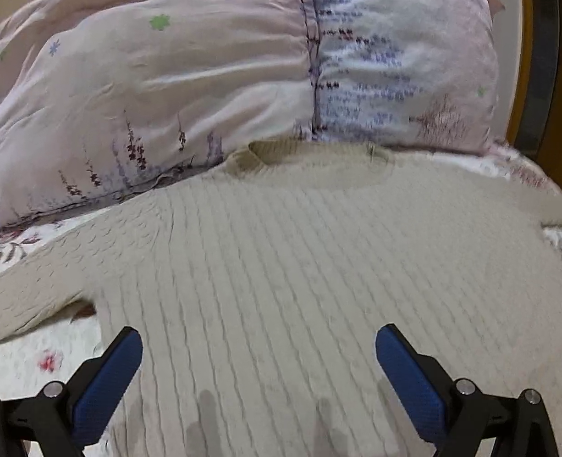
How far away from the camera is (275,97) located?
0.32 metres

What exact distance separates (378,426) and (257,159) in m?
0.29

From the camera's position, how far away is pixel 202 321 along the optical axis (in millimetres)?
181

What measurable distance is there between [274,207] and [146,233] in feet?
0.43

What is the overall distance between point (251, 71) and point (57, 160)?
25.2cm

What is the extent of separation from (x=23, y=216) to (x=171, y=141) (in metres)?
0.25

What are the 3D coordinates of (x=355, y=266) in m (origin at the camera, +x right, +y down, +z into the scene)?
(0.061, 0.030, 0.223)

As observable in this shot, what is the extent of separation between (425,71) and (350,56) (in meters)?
0.12

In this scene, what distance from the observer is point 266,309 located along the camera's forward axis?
19.0 centimetres

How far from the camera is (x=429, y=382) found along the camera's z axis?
6.7cm

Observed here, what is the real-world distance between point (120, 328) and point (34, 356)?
95 millimetres

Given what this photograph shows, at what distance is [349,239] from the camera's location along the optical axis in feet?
0.82

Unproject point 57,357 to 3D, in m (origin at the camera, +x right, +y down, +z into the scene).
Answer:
(-0.173, 0.097, 0.150)

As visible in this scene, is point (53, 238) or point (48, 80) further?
point (53, 238)

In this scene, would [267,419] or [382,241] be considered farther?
[382,241]

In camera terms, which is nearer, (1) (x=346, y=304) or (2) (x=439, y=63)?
(1) (x=346, y=304)

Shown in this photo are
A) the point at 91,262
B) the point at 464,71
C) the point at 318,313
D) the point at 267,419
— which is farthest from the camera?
the point at 464,71

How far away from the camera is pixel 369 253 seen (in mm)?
234

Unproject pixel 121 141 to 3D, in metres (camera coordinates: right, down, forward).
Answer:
(-0.175, -0.101, 0.268)

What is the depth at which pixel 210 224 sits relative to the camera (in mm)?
264

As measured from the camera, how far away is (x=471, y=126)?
0.40 meters

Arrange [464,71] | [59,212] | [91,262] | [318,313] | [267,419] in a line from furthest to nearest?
[464,71]
[59,212]
[91,262]
[318,313]
[267,419]

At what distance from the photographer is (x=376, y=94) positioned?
1.184 ft
